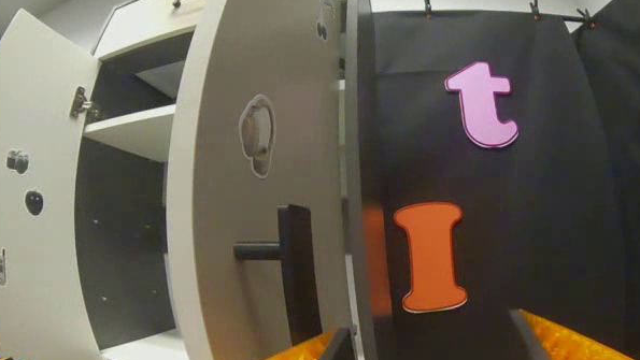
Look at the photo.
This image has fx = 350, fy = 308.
The photo places point (557, 296) at a depth of 0.641 m.
Looking through the camera, point (477, 167) is about 0.737 m away.
Point (407, 45) is at a depth of 0.837 m.
Going straight from point (398, 328) to point (557, 296) covers 0.403 m.
The depth at point (398, 328) is 0.721 m.
From the viewpoint of this photo, point (124, 162) is 0.647 m away.
